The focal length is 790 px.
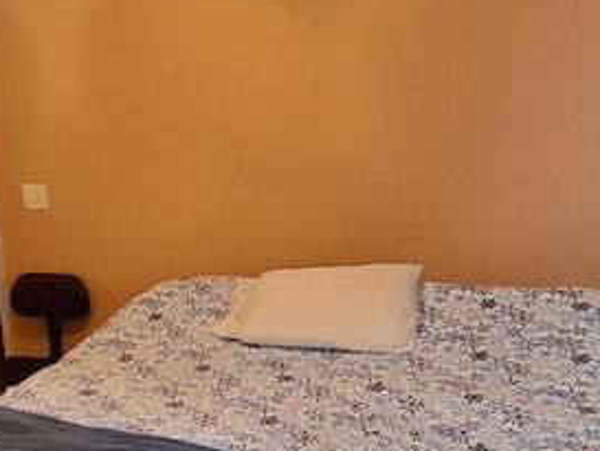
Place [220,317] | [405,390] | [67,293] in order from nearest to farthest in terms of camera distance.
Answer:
[405,390] < [220,317] < [67,293]

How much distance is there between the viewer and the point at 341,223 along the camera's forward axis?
3121 mm

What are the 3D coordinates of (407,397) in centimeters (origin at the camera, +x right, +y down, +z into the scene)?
(30, 48, 220)

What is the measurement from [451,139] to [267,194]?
0.73 m

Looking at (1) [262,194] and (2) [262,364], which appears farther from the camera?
(1) [262,194]

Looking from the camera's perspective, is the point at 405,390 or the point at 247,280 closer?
the point at 405,390

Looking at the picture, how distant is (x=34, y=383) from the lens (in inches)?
88.5

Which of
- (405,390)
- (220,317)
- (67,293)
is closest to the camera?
(405,390)

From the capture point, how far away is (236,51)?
3137 millimetres

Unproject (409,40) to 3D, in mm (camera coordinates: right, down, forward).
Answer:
(387, -642, 2977)

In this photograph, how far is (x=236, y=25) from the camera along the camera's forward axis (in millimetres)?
3124

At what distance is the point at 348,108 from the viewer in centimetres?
306

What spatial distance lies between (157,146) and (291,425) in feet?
5.30

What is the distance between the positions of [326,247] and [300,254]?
4.3 inches

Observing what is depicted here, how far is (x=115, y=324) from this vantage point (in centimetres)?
280

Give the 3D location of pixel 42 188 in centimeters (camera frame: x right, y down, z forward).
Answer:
(-111, -15, 344)

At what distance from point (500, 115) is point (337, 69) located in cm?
61

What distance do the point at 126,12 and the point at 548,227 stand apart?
181 cm

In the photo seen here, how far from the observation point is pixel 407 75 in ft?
9.82

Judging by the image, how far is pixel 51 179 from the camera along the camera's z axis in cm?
342

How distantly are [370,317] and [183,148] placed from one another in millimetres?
1123

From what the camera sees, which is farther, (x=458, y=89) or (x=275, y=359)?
(x=458, y=89)

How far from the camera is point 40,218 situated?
347 cm
